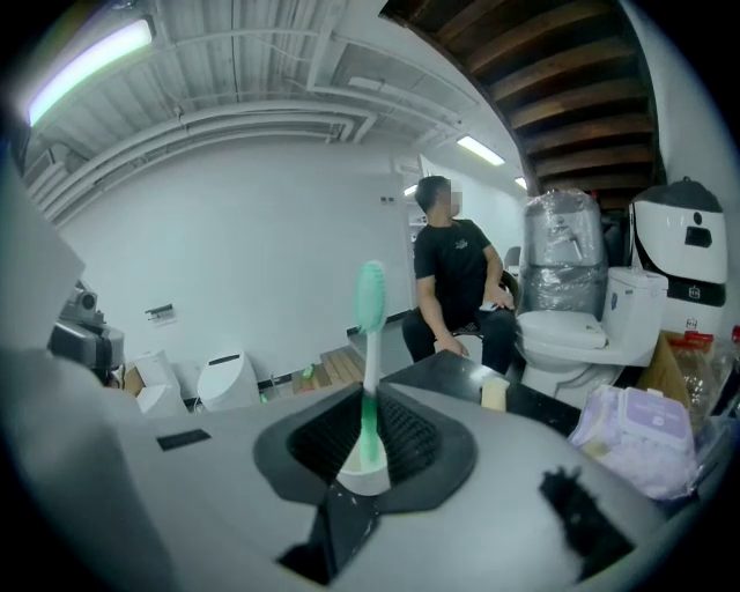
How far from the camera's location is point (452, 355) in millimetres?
371

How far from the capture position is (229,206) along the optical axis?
1.28 m

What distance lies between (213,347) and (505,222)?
17.400 ft

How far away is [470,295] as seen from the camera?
2.713 feet

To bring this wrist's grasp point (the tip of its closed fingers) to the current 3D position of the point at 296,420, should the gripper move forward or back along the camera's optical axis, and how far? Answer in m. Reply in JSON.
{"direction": "back", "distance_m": 0.047}

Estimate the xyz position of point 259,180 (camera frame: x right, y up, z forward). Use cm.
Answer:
(-110.2, 112.7, 136.5)

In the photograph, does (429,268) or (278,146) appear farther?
(278,146)

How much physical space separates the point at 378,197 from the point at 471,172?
2.14 m

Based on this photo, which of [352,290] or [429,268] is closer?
[429,268]

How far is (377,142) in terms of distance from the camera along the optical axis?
1830 millimetres

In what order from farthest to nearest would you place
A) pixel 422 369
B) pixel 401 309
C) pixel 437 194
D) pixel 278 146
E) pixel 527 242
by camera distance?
1. pixel 401 309
2. pixel 278 146
3. pixel 527 242
4. pixel 437 194
5. pixel 422 369

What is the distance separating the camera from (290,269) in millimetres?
1610

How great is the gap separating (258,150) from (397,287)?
7.277 feet

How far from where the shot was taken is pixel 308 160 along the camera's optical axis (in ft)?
5.03

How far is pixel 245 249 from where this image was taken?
1.40m

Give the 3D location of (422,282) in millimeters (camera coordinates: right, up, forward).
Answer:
(236, 58, 788)

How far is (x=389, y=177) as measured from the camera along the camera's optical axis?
1.96 metres

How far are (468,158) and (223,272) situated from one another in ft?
13.46

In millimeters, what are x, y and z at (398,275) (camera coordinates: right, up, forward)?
(338, 248, 2184)

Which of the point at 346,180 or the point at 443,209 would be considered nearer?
the point at 443,209

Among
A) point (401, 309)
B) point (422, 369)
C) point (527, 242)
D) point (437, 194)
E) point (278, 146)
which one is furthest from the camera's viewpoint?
point (401, 309)

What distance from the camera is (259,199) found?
139.5 cm

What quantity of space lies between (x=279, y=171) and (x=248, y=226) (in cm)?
64.2

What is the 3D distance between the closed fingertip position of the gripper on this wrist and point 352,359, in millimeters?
1671

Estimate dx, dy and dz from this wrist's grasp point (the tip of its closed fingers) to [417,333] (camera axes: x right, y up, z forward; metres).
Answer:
(0.219, -0.123, 0.669)

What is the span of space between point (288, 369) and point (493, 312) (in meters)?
1.89

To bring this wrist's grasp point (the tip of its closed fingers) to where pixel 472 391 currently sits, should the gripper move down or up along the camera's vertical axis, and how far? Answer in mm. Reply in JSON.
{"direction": "down", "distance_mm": 114}
